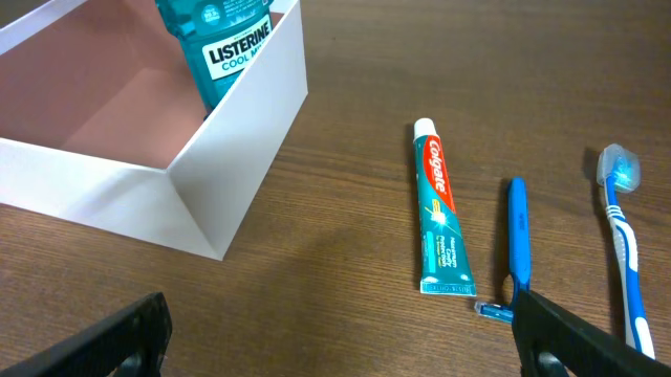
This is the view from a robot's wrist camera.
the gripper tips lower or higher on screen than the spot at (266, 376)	Higher
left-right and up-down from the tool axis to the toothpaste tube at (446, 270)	Right by 70 mm / down by 63 mm
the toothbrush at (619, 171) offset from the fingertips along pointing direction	164 mm
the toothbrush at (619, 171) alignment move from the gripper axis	Right by 213 mm / down by 22 mm
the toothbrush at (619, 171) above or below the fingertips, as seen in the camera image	Above
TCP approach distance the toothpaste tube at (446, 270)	99 mm
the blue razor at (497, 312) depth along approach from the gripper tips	77 mm
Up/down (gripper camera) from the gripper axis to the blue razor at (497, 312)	Down
